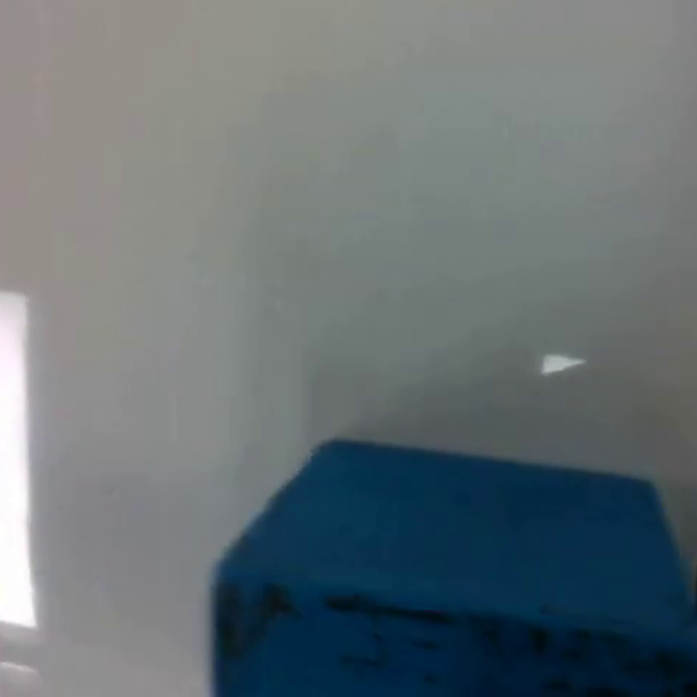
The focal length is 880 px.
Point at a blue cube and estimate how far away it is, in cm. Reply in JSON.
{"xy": [462, 574], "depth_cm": 9.6}
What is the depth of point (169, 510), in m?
0.150
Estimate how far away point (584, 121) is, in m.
0.127
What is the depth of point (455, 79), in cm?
12.9
